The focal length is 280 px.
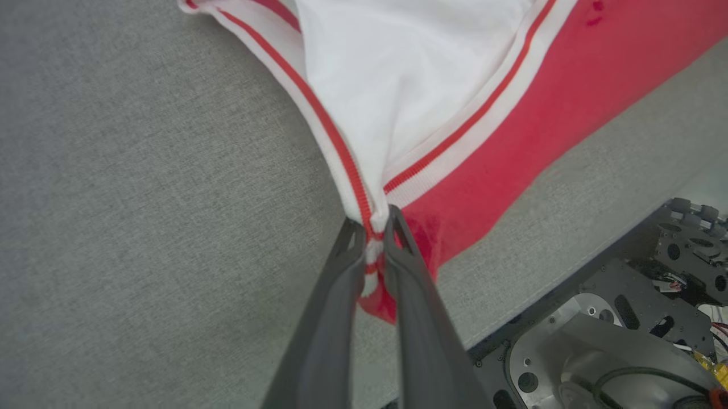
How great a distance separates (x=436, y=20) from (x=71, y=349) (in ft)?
0.796

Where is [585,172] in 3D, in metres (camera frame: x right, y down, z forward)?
(0.140, -0.014, 0.171)

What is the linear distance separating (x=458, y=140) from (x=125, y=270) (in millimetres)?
175

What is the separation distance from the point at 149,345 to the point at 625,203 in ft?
0.953

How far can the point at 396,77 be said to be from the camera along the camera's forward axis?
4.81 inches

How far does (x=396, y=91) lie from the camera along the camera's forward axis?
0.122 metres

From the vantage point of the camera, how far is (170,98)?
135mm

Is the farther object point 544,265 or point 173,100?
point 544,265

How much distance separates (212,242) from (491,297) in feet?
0.516

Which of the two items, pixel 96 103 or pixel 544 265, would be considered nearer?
pixel 96 103

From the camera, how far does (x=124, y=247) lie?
13.0 centimetres

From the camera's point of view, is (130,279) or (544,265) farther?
(544,265)

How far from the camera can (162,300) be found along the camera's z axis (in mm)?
132

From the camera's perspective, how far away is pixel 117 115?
0.432 ft

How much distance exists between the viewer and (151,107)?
0.438 feet

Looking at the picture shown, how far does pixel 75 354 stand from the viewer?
4.94 inches

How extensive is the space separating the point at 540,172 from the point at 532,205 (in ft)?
0.067

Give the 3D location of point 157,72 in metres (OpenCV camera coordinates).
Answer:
(-0.103, -0.062, 0.135)

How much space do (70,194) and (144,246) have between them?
44 millimetres

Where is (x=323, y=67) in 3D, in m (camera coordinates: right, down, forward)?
(-0.016, -0.053, 0.114)

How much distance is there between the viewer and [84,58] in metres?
0.131
